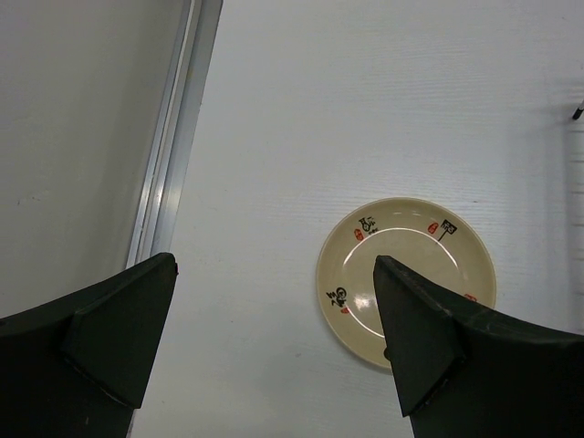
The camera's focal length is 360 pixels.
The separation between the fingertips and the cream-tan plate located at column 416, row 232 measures 223 mm.
